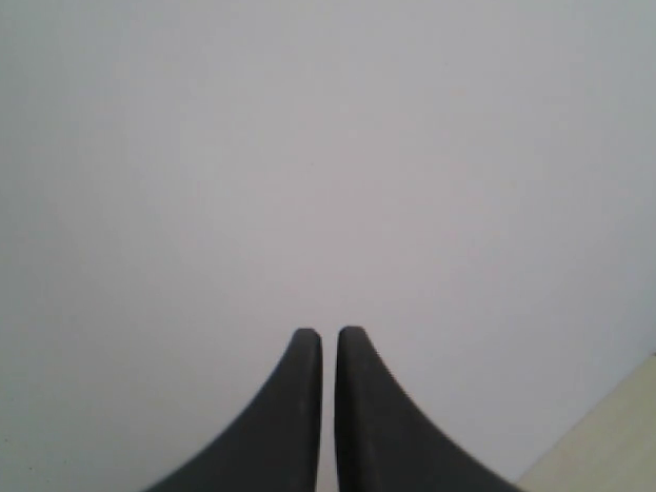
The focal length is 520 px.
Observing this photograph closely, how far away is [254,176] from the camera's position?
0.547 m

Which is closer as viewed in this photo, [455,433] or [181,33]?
[181,33]

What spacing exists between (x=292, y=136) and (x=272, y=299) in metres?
0.182

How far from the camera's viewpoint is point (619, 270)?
68.8 cm

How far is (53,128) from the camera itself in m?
0.493

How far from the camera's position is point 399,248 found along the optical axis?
1.988ft

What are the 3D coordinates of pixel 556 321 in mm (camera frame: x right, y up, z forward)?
(297, -98, 684)

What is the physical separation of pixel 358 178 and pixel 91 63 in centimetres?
28.8

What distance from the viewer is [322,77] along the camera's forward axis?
0.541 metres

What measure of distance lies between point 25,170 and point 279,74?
0.261 meters

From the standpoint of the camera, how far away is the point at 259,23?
51.4 cm

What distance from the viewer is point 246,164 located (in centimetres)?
54.2

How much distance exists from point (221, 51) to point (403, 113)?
20.4 centimetres

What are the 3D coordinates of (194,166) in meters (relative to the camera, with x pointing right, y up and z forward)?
(-0.137, 0.081, 0.530)

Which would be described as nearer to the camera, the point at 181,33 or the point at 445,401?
the point at 181,33

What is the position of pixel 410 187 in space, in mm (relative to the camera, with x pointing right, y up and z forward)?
(94, 68, 593)

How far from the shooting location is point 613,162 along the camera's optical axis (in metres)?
0.649

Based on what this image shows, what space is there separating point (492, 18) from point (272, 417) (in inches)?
23.45

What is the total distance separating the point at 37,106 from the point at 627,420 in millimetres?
788

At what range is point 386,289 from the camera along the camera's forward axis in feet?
2.013
